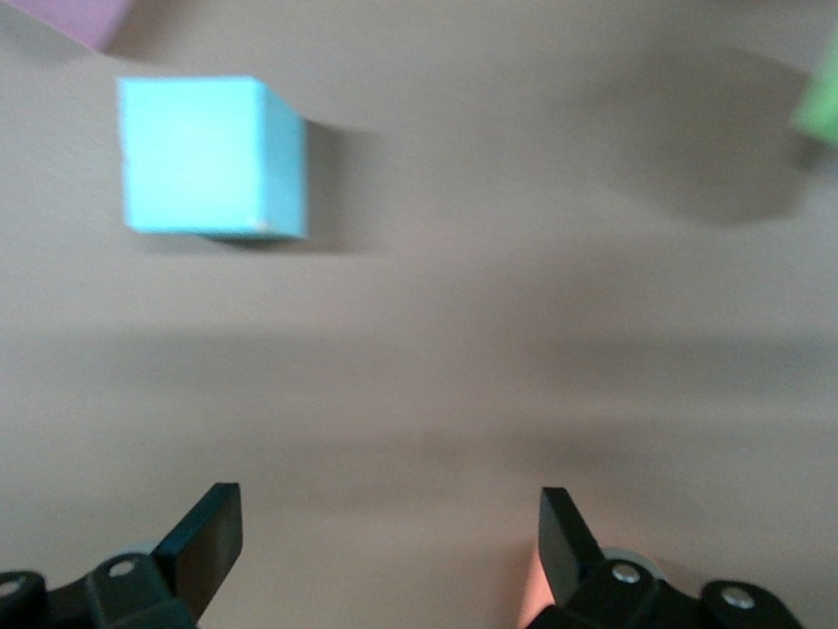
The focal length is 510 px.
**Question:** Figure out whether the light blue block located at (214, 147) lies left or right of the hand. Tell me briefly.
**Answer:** Left, that's it.

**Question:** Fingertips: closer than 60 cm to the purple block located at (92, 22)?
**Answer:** Yes

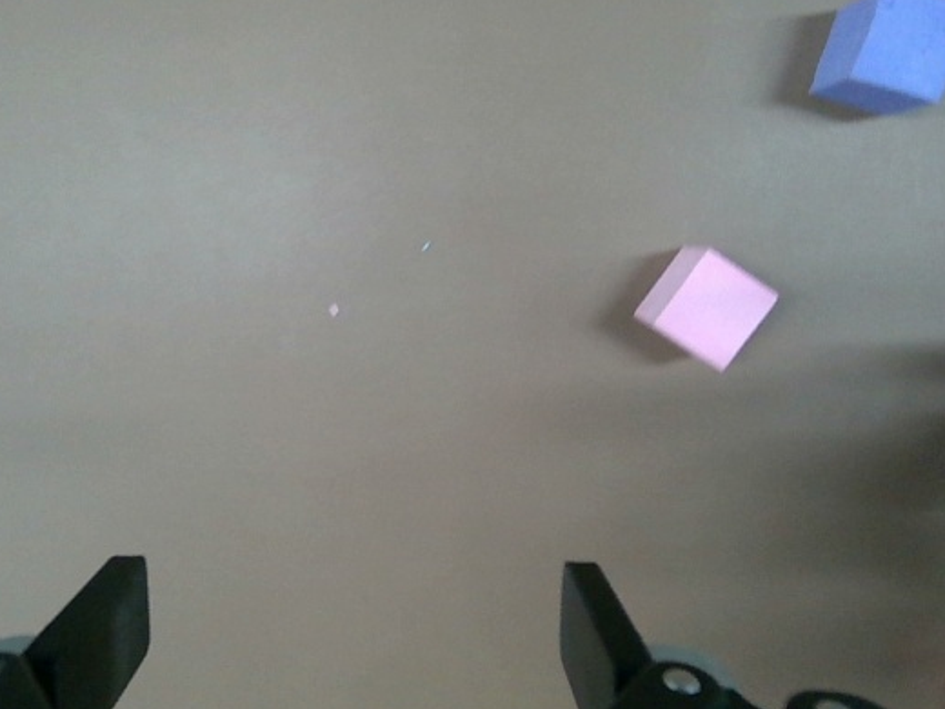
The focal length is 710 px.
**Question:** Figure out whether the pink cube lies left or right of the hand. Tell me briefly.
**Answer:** Right, that's it.

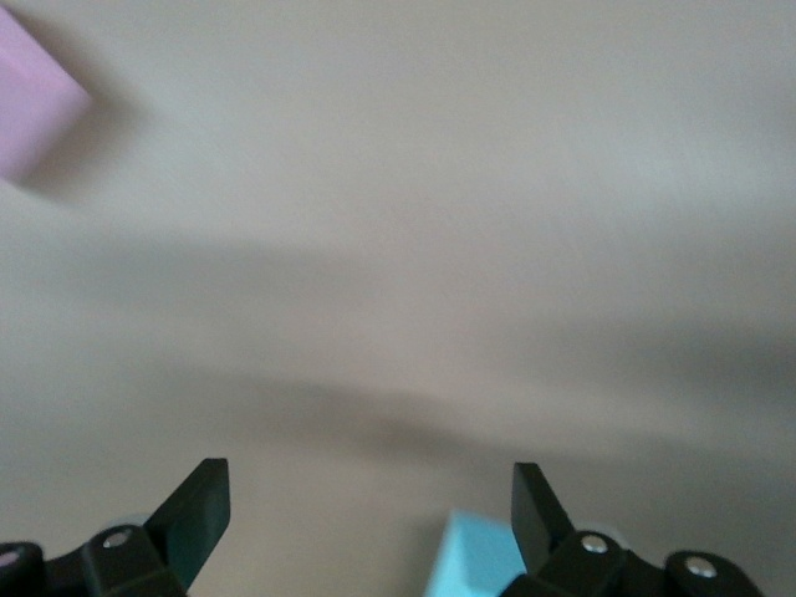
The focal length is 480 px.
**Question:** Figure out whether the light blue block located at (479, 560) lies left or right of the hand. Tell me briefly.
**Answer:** Right, that's it.

